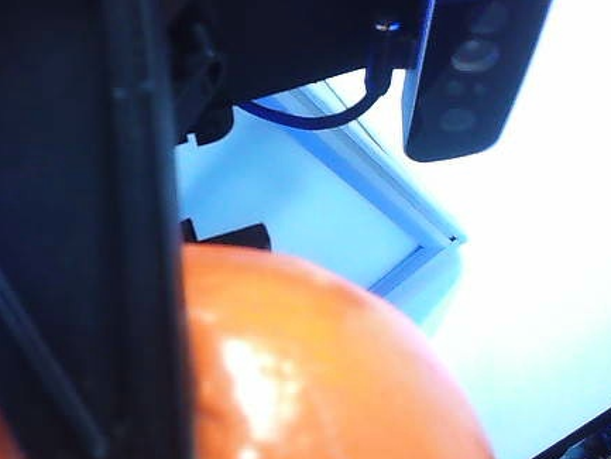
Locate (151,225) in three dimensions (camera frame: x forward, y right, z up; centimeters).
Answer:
(6.2, -1.5, 0.0)

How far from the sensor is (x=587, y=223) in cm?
81.7

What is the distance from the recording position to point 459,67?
0.449 ft

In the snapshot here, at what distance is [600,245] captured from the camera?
802mm

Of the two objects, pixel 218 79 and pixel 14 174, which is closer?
pixel 14 174

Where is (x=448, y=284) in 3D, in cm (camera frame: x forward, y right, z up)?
(87.4, 19.0, -7.3)

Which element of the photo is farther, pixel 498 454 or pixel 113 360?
pixel 498 454

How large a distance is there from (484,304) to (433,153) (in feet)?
2.377

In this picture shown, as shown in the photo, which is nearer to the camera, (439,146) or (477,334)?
(439,146)

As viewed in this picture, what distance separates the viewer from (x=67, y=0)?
7.5cm

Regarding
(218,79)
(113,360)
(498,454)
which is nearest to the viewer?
(113,360)

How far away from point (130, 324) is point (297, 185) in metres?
0.596

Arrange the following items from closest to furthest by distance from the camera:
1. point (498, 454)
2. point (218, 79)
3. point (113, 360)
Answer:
point (113, 360) < point (218, 79) < point (498, 454)

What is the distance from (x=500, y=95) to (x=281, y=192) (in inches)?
20.11

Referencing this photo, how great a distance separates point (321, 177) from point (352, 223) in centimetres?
9.8

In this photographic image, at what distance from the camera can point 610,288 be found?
2.564ft

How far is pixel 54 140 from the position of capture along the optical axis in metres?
0.066

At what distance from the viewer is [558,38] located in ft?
2.982

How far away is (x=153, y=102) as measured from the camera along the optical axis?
0.219ft

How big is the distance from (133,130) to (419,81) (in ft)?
0.292

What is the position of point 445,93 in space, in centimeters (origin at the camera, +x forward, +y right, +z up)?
(14.3, 3.1, 3.0)

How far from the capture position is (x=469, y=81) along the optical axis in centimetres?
14.0
